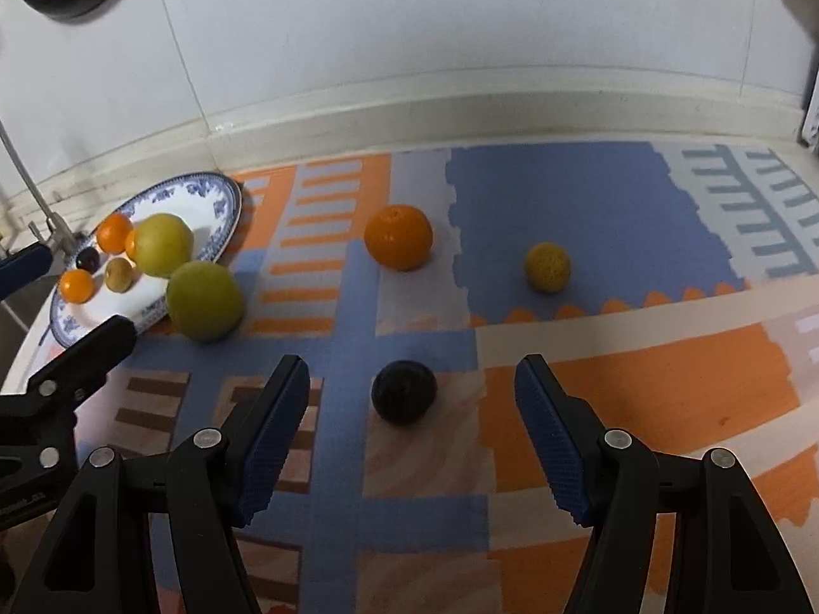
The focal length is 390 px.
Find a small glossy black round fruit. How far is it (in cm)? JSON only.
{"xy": [404, 389], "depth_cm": 15.6}
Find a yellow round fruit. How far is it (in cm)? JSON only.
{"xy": [549, 266], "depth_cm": 19.9}
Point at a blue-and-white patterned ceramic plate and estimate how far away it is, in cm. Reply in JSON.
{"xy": [207, 200], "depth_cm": 32.1}
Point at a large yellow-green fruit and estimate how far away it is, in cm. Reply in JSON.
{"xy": [203, 292], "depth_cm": 19.6}
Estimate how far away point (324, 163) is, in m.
0.33
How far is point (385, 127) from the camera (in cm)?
34.4
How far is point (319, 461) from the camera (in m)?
0.16
